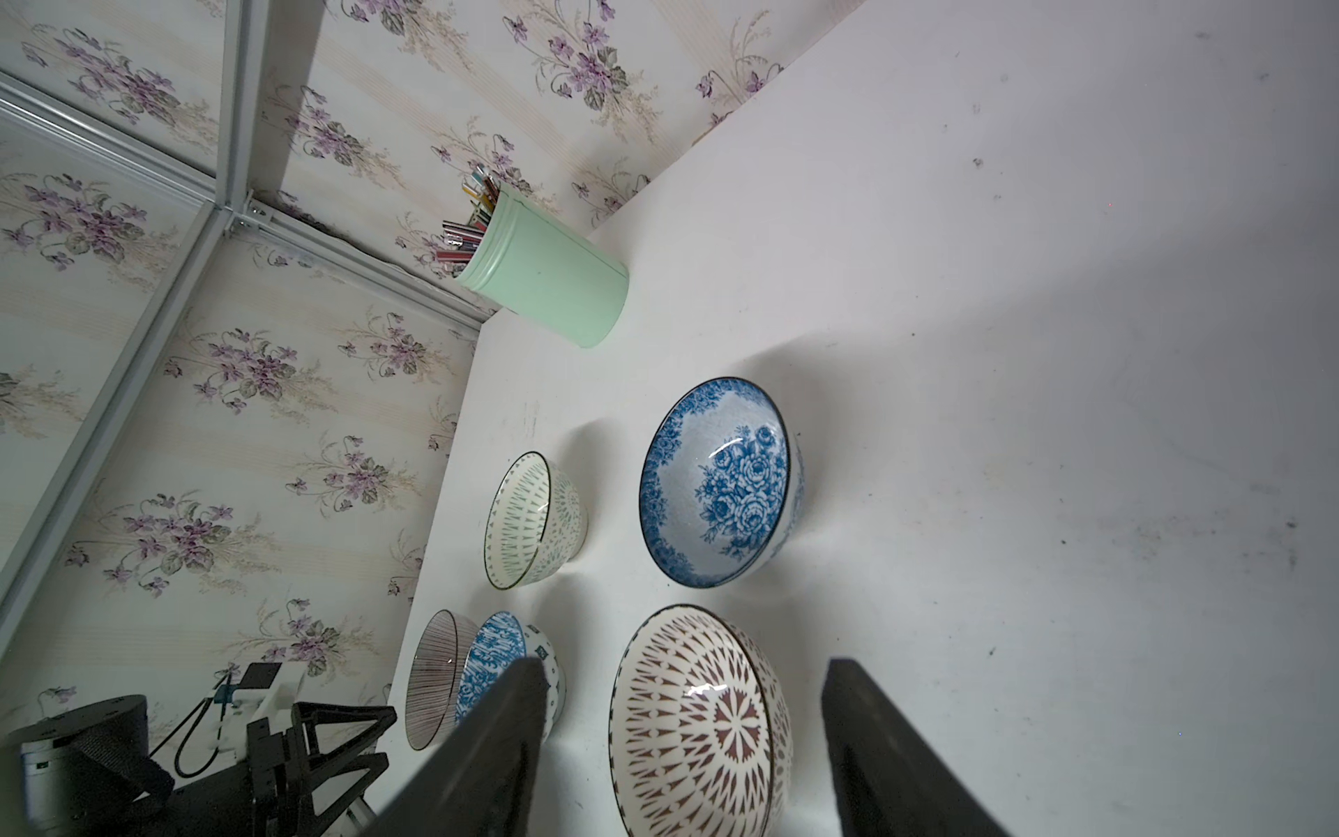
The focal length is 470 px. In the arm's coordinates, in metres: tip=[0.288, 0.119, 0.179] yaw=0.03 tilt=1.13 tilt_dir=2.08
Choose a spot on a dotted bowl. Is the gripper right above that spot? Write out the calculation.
Dotted bowl: pixel (697, 723)
Spot straight below the gripper: (955, 678)
Offset right in the picture ≈ -0.137 m
Offset up in the picture ≈ -0.023 m
Picture right, in the arm's axes = (cos(yaw), sin(yaw)) = (cos(0.03), sin(0.03)) = (1.000, 0.030)
Picture up, in the arm's axes = (-sin(yaw), cos(yaw)) = (-0.030, 1.000)
Move = offset right × picture right + offset up × picture up = -0.137 × (1.000, 0.030) + (-0.023) × (-0.030, 1.000) = (-0.136, -0.027) m
Goal = tip + move = (0.288, 0.119) + (-0.136, -0.027) = (0.152, 0.092) m
Distance to move = √((-0.136)² + (-0.027)²) = 0.139 m
Lined up (within 0.02 m)? 0.139 ≥ 0.02, so no
